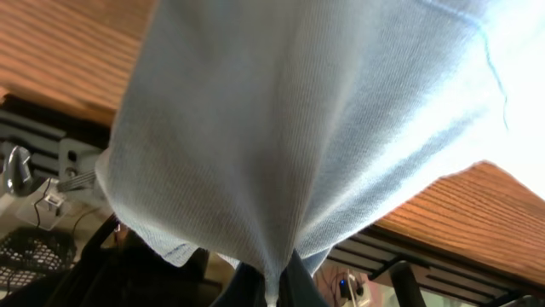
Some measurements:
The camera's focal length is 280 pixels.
Query: Which way is the grey garment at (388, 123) from the gripper, left or right?
Result: right
Query: the depth at the grey garment, in m? No need to be exact.
Result: 0.17m
Query: Based on the hand-eye camera, up or down to aim at the grey garment?
Result: up
